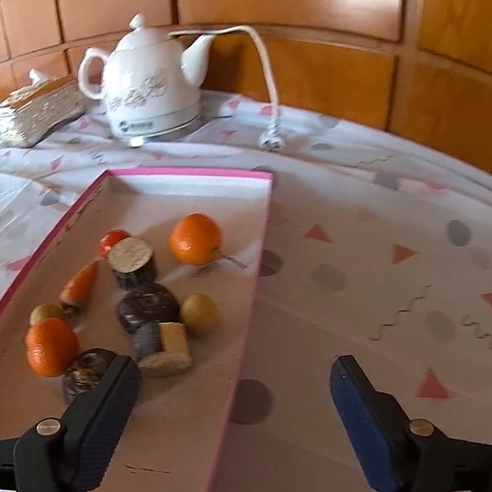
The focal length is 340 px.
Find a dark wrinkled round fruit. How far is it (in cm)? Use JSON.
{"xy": [148, 302], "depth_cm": 21.1}
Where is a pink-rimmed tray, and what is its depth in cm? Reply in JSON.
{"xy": [164, 465], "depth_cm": 16.0}
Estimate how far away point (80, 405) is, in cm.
8.0
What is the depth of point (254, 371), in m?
0.206
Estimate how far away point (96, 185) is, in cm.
32.6
